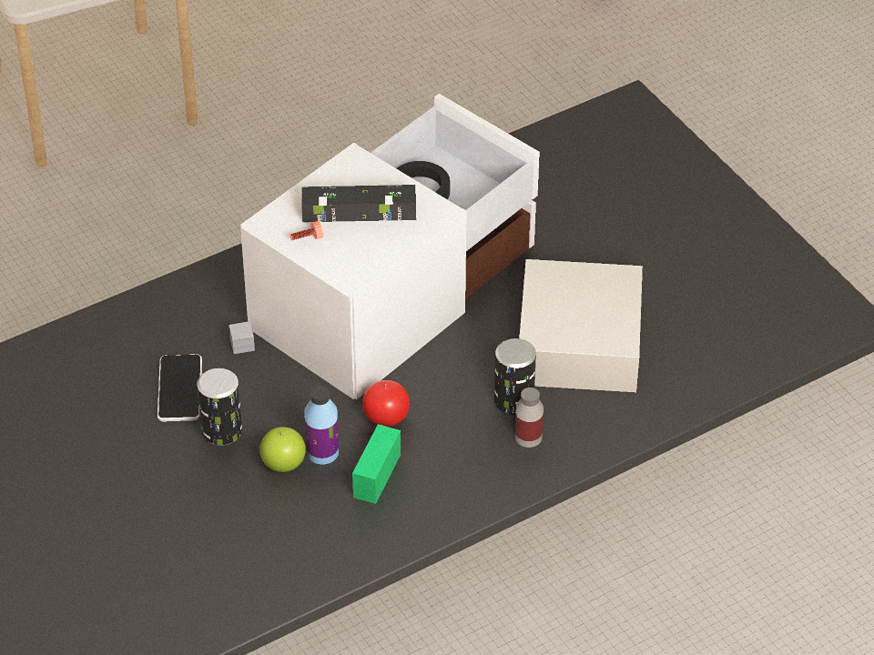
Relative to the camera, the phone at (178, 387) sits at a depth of 13 ft.
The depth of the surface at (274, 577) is 13 ft.
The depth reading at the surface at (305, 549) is 13 ft.
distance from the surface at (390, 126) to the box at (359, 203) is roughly 6 ft
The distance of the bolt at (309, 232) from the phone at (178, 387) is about 1 ft.
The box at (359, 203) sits 13 ft from the camera.
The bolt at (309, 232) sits 13 ft from the camera.
